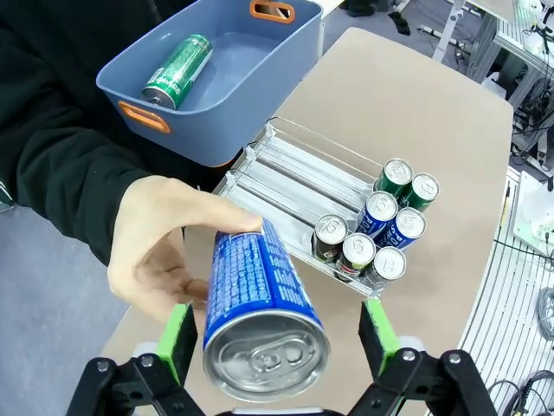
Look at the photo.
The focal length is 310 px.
Prompt: Depth to the dispenser lanes at pixel (295, 173), please. (in cm) Leave out the unit.
Response: 65.4

Prompt: Tell me how far into the scene the point at (248, 49) sits, measured from the camera. (in cm) Leave out the unit.
Response: 46.1

Prompt: what depth is the point at (45, 263) at
(in cm) Leave out the unit.
Response: 147.9

